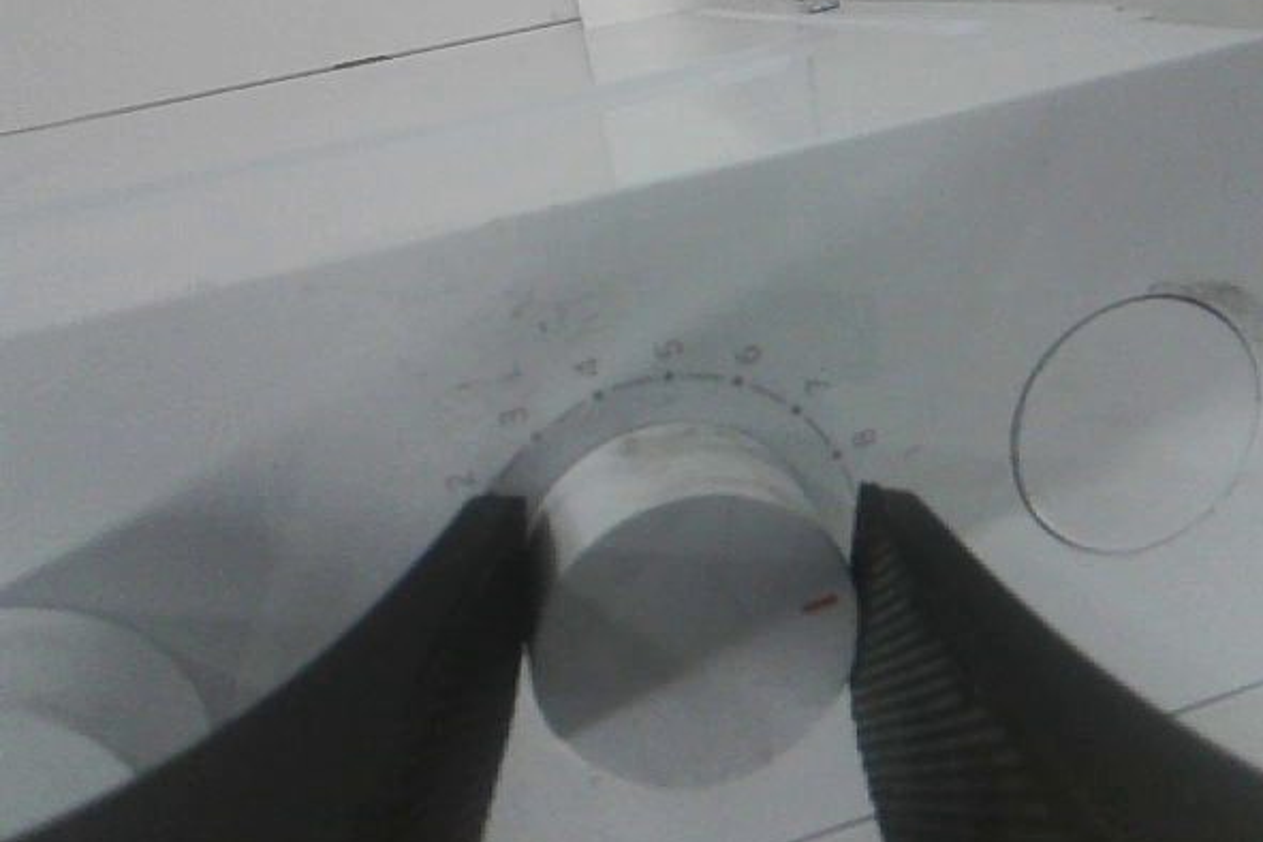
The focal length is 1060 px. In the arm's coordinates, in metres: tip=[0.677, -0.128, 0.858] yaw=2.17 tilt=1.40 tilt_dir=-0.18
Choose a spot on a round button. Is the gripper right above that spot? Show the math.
Round button: at (1137, 415)
Where the gripper would land: (685, 576)
Gap right in the image ≈ -0.009 m (measured parallel to the ground, though from here the point appears right of the landing spot)
Gap up in the image ≈ -0.015 m (measured parallel to the ground, though from here the point appears above the landing spot)
Image right, in the arm's axes = (cos(yaw), sin(yaw)) = (cos(2.17), sin(2.17)) = (-0.564, 0.826)
Image up, in the arm's axes = (-sin(yaw), cos(yaw)) = (-0.826, -0.564)
Move = gap right * image right + gap up * image up = -0.009 * (-0.564, 0.826) + (-0.015) * (-0.826, -0.564) = (0.017, 0.001) m
Target = tip + move = (0.677, -0.128) + (0.017, 0.001) = (0.694, -0.127) m
Distance to move = sqrt(0.017^2 + 0.001^2) = 0.017 m
Lined up (within 0.02 m)? 0.017 < 0.02, so yes
